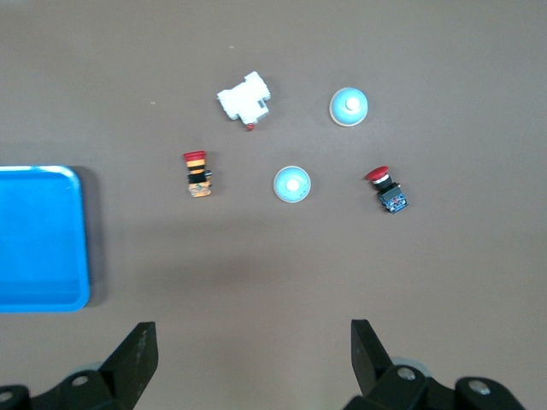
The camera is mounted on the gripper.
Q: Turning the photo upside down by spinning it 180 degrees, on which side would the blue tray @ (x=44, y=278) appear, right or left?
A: right
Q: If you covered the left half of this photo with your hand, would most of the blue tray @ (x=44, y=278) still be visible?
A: no
